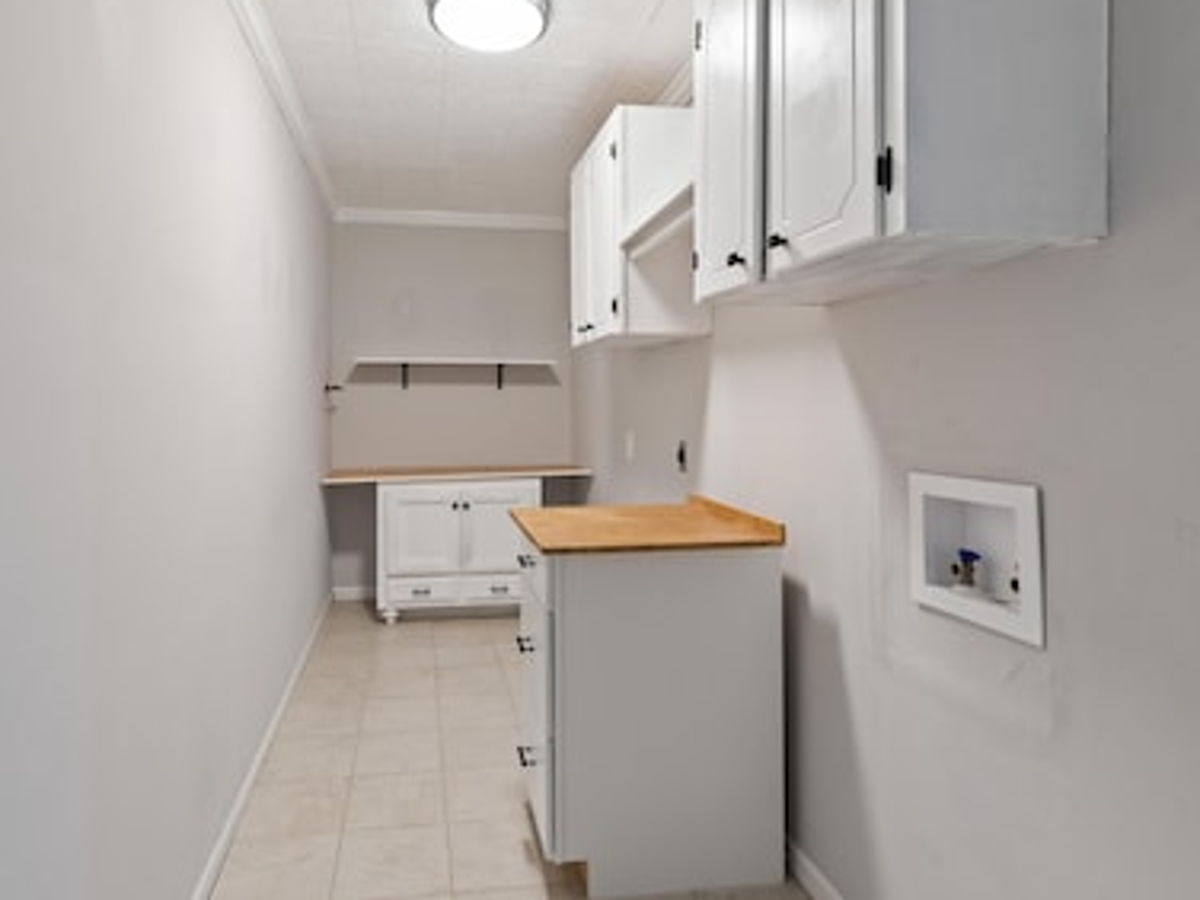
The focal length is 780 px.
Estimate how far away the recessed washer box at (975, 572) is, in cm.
145.8
